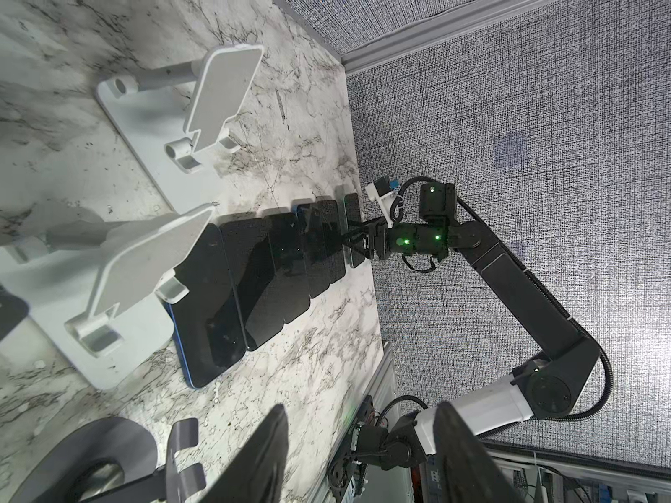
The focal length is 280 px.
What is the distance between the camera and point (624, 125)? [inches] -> Roughly 20.4 inches.
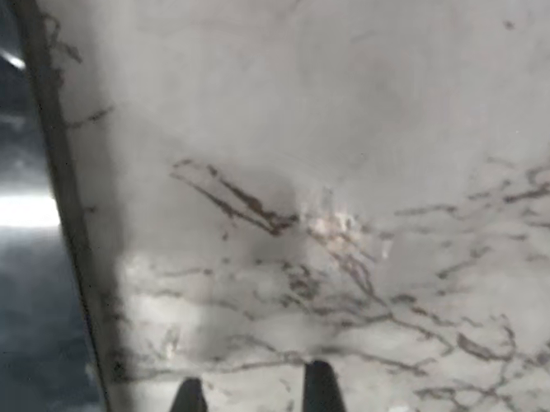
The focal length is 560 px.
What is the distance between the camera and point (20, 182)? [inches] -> Roughly 3.2 inches.
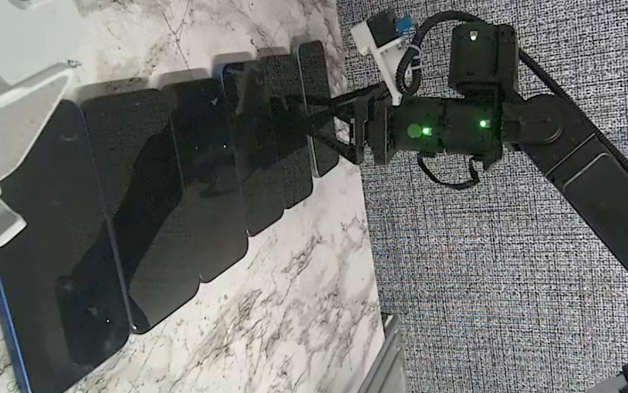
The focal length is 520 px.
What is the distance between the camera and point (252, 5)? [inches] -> Roughly 19.9 inches.
